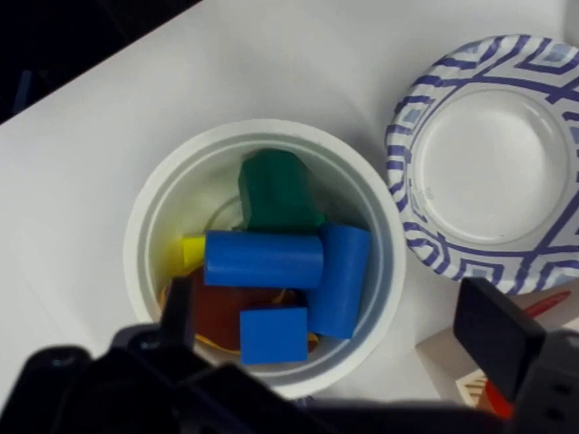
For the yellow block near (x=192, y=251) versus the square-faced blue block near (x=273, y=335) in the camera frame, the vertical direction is up.
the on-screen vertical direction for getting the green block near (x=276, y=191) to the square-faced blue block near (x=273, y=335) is down
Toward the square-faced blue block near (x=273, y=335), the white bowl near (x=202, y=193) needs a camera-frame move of 4.1 centimetres to the right, 8.2 centimetres down and 2.3 centimetres back.
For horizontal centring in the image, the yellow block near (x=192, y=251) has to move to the right.
